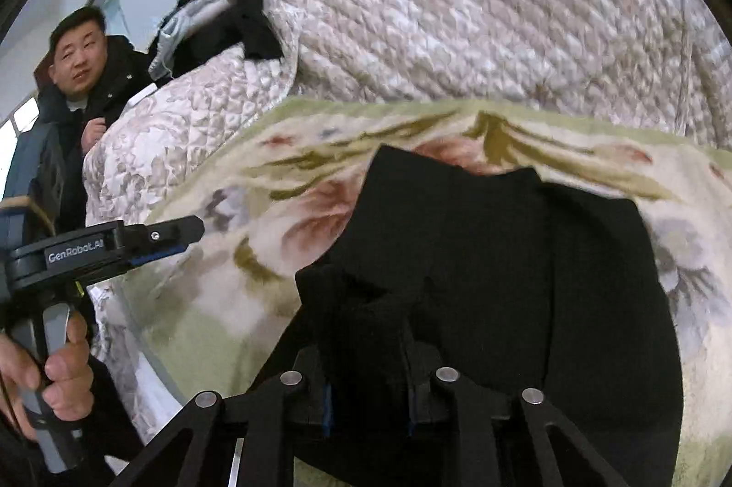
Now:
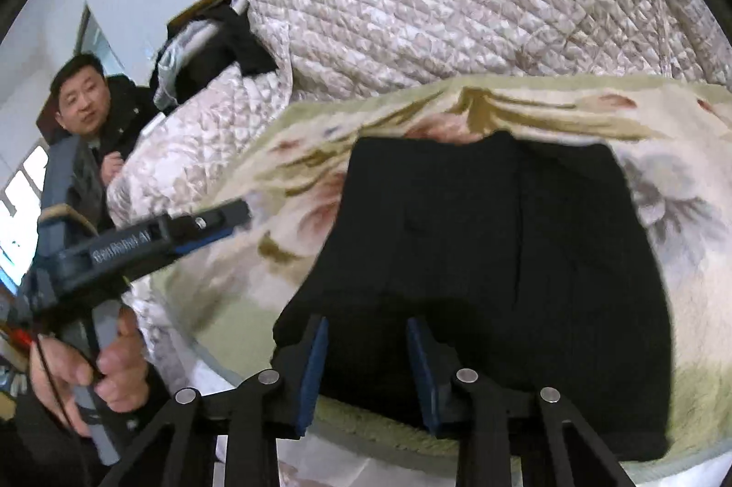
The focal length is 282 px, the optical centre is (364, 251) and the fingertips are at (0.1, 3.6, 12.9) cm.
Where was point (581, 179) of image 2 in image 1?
[609, 236]
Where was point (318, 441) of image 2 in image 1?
out of view
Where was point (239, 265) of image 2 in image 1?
[210, 272]
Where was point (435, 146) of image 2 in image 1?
[458, 172]
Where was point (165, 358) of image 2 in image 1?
[119, 362]
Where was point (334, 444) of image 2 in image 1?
out of view
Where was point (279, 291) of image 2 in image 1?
[253, 314]
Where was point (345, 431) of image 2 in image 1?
out of view
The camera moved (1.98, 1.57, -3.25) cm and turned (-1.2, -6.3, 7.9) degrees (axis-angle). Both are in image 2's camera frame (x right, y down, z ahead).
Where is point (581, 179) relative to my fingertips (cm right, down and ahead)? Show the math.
Match in image 1: (609, 236)
Lens distortion: too large to triangulate
Estimated depth ≈ 14.0 cm
Right of the camera ≈ 14.2 cm
Down from the camera ≈ -4.7 cm
From the fingertips = (right, down, depth) − fingertips = (14.2, -4.7, 14.0) − (0.1, 3.6, 12.9) = (14.1, -8.3, 1.1) cm
Between the fingers? no
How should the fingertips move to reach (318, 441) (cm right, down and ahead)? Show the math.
Match in image 1: out of view, so can't triangulate
Estimated depth ≈ 12.7 cm
Right of the camera ≈ -2.5 cm
Down from the camera ≈ 10.4 cm
From the fingertips = (right, down, depth) − fingertips = (-2.5, 10.4, 12.7) − (0.1, 3.6, 12.9) = (-2.6, 6.8, -0.2) cm
Between the fingers? no
